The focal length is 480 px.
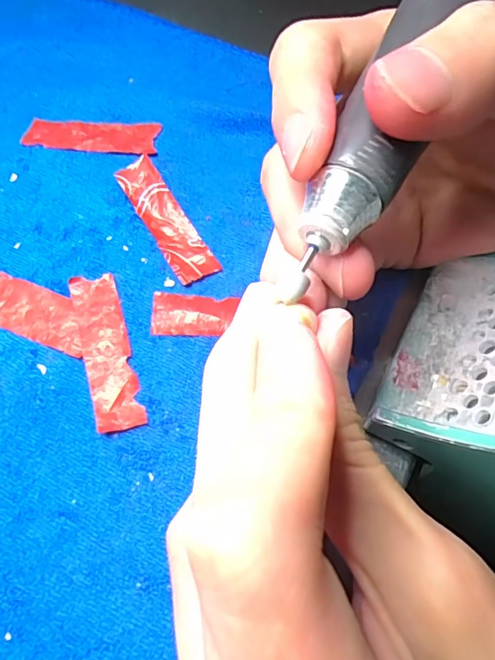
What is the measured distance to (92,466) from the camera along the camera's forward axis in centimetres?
14.9

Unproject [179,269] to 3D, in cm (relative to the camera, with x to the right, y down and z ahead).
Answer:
(-2.6, -2.3, 17.9)

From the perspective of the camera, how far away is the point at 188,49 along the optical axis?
24.0 cm

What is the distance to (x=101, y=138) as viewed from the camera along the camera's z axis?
208 millimetres

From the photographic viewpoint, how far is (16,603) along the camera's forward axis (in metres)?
0.132

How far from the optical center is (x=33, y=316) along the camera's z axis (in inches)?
6.71

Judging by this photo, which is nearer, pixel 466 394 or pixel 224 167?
pixel 466 394

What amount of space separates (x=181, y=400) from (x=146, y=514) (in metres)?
0.036

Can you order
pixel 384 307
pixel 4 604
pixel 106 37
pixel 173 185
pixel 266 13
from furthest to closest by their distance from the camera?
pixel 266 13
pixel 106 37
pixel 173 185
pixel 384 307
pixel 4 604

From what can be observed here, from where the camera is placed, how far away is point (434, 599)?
0.297 feet

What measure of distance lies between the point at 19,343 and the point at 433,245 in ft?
0.483

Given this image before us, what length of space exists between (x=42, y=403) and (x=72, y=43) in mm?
188

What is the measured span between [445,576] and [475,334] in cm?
9.1

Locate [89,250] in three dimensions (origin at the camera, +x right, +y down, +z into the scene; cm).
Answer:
(-6.1, -3.1, 18.4)

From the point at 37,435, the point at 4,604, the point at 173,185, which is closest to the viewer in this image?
the point at 4,604

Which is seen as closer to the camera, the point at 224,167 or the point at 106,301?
the point at 106,301

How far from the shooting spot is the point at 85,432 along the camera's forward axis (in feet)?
0.502

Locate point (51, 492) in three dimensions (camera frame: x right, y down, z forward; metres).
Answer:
(-0.059, 0.049, 0.145)

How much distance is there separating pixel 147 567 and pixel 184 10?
0.388 m

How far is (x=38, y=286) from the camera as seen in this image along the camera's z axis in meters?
0.174

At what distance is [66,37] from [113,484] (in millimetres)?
222

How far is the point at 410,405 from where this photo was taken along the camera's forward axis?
0.152 m
